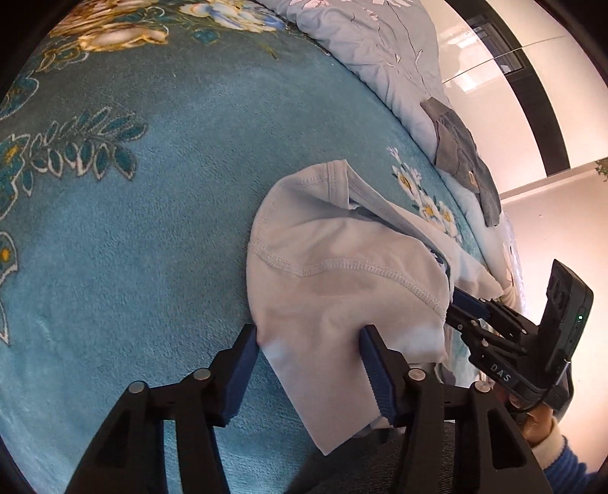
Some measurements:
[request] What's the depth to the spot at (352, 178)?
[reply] 142 mm
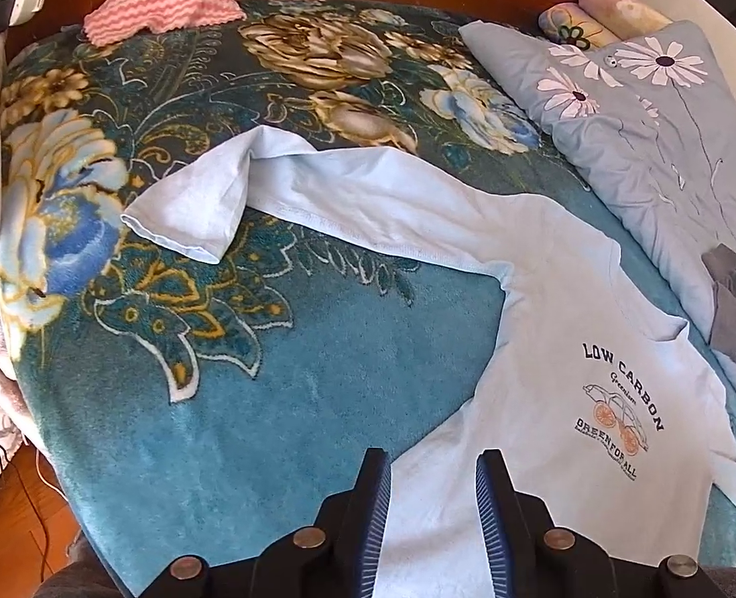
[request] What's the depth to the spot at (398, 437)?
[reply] 240 mm
